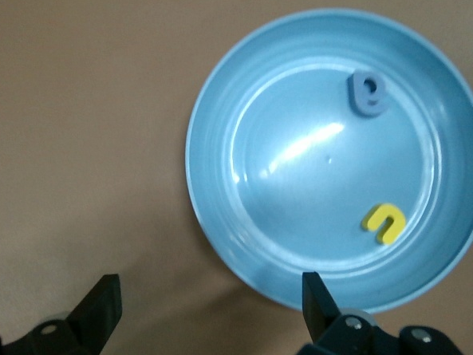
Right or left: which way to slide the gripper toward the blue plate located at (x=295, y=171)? That's right.
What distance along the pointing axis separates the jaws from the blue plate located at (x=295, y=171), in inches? It's 2 in.
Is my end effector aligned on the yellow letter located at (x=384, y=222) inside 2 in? Nope
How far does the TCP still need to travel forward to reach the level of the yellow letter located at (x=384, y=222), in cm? Approx. 5 cm.
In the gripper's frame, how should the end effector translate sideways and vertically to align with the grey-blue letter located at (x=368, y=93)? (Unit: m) It's 0.11 m to the right and 0.10 m up.
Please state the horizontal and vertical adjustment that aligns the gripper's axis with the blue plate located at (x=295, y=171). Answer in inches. Aligning the claw with the blue plate located at (x=295, y=171) in the tool frame takes 2 in to the right and 2 in up.
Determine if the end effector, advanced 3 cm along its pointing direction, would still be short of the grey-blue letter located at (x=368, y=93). Yep
